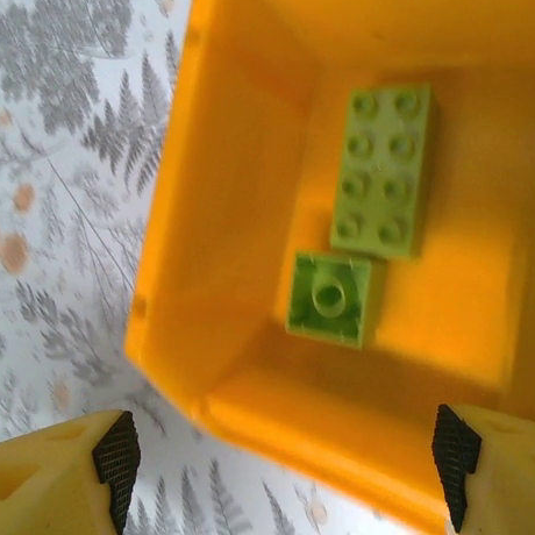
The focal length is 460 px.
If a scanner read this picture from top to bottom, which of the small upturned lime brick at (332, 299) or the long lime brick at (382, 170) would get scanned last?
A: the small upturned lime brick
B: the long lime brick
A: the small upturned lime brick

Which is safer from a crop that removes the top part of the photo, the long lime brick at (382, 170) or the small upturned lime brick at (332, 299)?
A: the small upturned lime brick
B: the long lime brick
A: the small upturned lime brick

